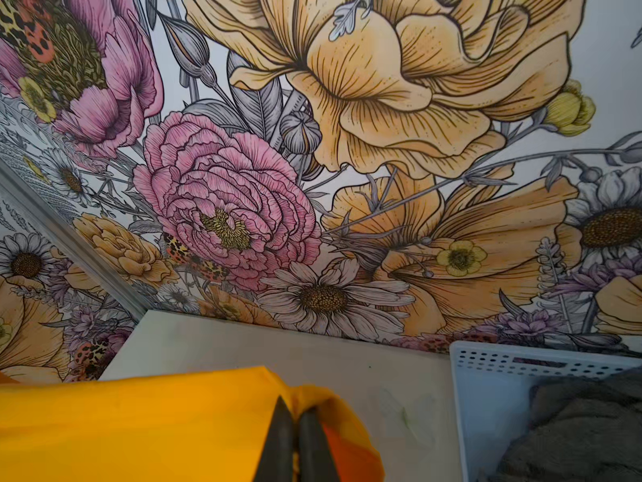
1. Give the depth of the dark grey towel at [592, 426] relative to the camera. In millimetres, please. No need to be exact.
384mm
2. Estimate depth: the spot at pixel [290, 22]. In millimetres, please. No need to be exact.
264mm
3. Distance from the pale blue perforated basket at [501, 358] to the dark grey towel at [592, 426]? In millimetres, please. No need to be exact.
115mm
